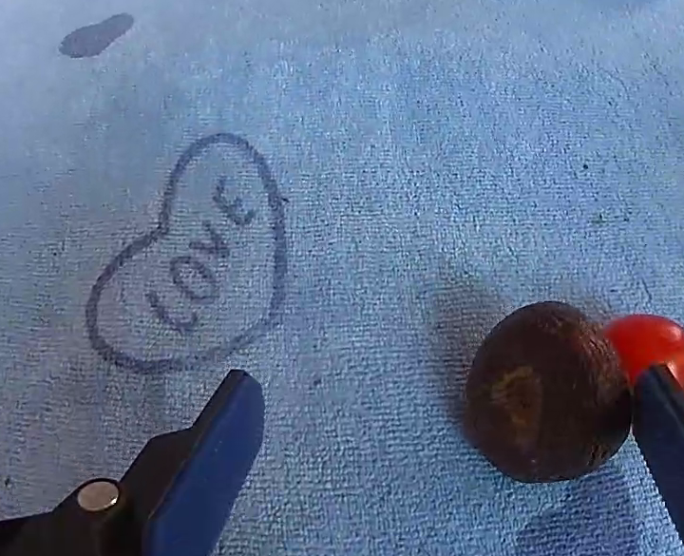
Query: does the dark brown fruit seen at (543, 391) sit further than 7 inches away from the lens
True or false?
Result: false
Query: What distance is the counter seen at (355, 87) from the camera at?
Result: 7.8 inches
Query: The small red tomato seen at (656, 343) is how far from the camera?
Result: 4.8 inches
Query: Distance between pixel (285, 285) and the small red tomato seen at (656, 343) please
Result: 3.8 inches
